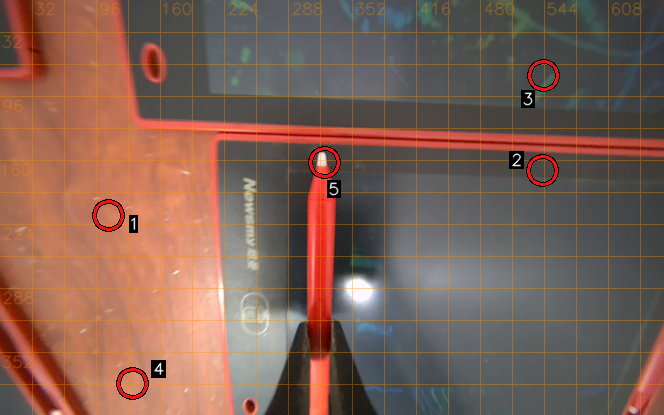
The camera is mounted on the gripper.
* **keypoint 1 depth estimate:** 9 cm
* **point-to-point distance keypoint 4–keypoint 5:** 14 cm
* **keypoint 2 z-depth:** 9 cm
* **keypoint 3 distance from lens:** 8 cm
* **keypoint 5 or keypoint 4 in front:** Keypoint 5
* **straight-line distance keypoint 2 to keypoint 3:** 3 cm
